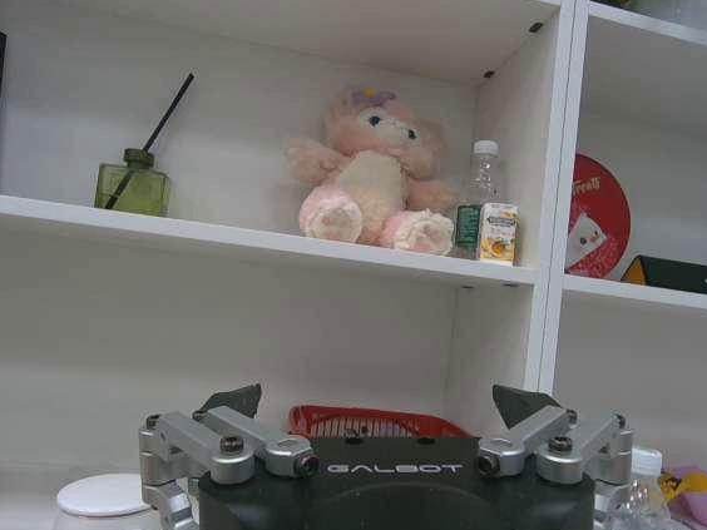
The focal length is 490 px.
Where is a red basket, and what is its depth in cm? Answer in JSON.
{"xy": [355, 416], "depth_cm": 76.1}
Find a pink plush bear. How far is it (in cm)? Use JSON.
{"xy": [377, 196], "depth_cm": 65.4}
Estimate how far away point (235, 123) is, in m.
0.75
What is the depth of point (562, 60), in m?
0.60
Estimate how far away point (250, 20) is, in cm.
69.8
